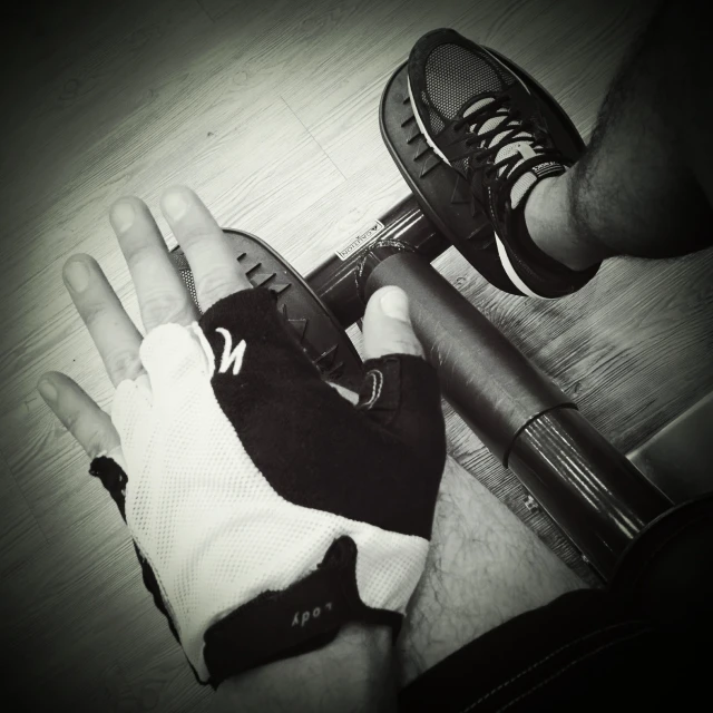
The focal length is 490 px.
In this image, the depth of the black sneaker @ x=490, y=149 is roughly 39 cm.
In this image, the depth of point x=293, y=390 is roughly 26 cm.
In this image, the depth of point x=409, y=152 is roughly 41 cm.
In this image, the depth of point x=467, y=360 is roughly 33 cm.
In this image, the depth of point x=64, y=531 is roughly 46 cm.
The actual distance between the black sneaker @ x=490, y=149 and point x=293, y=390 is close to 27 cm.
